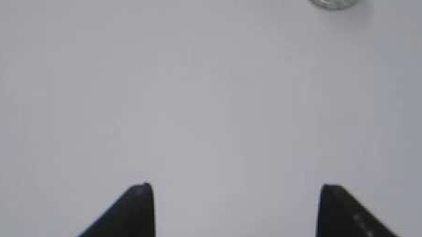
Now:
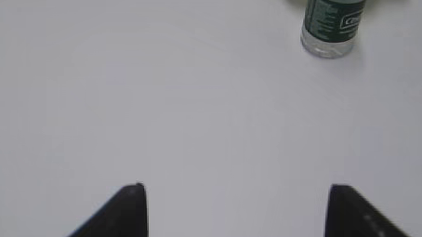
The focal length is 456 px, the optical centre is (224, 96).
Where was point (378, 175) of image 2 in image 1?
[382, 136]
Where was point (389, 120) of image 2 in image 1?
[396, 77]
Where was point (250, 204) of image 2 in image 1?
[250, 169]
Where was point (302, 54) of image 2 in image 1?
[306, 5]
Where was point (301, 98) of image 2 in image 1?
[304, 55]
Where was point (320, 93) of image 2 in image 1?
[324, 48]
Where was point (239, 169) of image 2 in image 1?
[238, 132]
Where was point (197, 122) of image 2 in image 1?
[195, 81]
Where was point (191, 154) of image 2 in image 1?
[189, 116]
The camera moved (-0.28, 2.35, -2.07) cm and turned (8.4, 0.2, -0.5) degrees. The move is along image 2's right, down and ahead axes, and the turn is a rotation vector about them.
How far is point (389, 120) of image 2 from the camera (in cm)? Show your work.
In image 1: (396, 77)
Lens distortion: small
With the camera's turn undone = (396, 77) rotated by (-8.4, -0.2, 0.5) degrees = (395, 146)
Shift in y = 146 - 120 = 26 px
Pixels from centre = 146 - 96 = 50 px
Depth = (focal length × move down - pixels from centre × move ahead) / shift = (456 × 2.35 - 50 × (-2.07)) / 26 = (1071.6 - (-103.5)) / 26 = 1175.1 / 26 = 45.2 cm
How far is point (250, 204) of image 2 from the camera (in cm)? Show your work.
In image 1: (250, 169)
Lens distortion: small
With the camera's turn undone = (250, 169) rotated by (-8.4, -0.2, 0.5) degrees = (248, 240)
Shift in y = 240 - 204 = 36 px
Pixels from centre = 240 - 96 = 144 px
Depth = (focal length × move down - pixels from centre × move ahead) / shift = (456 × 2.35 - 144 × (-2.07)) / 36 = (1071.6 - (-298.08)) / 36 = 1369.68 / 36 = 38.0 cm
